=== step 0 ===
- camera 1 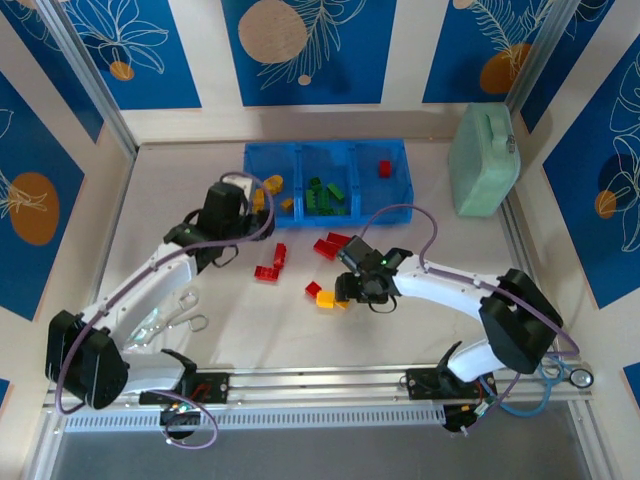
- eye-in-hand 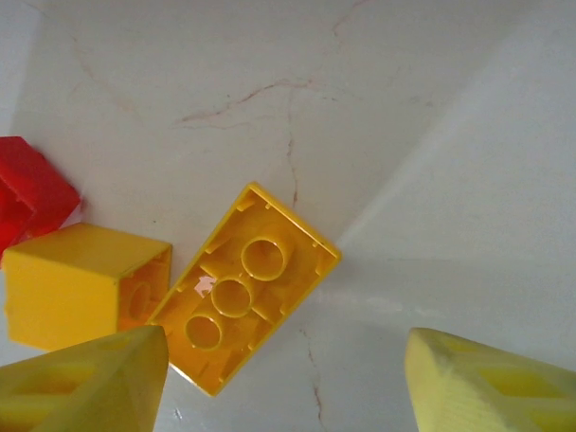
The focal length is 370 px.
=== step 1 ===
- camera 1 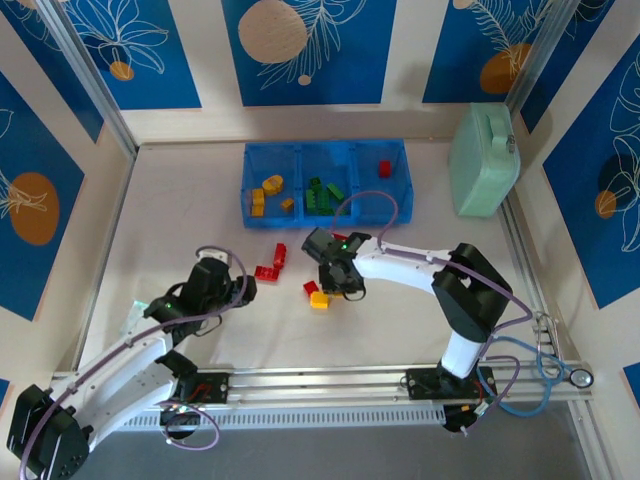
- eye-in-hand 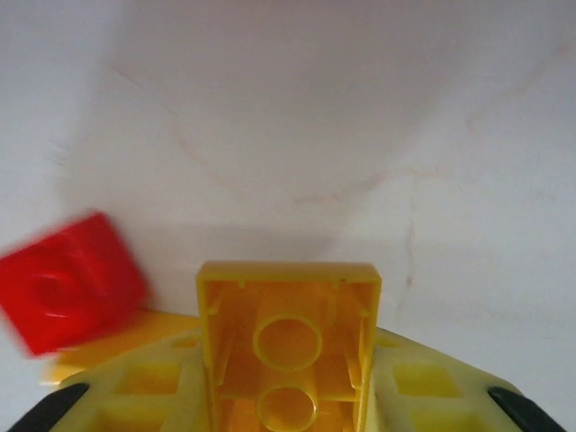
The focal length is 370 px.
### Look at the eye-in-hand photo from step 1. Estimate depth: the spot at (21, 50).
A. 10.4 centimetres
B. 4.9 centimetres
A.

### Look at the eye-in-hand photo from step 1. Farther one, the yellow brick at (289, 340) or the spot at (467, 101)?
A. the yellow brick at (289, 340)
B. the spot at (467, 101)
B.

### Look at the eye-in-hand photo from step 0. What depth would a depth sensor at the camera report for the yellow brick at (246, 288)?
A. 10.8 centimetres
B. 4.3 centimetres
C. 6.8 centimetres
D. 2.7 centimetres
A.

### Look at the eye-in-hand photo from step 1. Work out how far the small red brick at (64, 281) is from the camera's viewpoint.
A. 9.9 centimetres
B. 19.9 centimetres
A.

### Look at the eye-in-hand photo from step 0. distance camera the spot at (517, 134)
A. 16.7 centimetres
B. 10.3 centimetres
B.

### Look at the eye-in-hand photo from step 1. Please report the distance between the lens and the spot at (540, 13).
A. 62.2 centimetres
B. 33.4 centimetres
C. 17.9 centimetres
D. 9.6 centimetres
D.

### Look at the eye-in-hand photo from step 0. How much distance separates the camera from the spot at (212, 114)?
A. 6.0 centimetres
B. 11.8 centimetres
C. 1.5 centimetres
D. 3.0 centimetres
B.

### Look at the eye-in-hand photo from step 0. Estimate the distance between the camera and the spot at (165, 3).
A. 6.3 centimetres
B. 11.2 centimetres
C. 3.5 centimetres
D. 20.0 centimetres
B.

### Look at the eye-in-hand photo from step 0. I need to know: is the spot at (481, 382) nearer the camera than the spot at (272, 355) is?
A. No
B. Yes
B.

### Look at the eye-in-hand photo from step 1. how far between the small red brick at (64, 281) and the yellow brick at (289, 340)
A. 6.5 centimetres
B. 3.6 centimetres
A.

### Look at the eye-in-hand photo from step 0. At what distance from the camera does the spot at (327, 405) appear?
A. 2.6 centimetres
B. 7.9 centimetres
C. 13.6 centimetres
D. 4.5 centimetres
C.

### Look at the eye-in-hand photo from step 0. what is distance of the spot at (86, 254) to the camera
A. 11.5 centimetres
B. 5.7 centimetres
A.

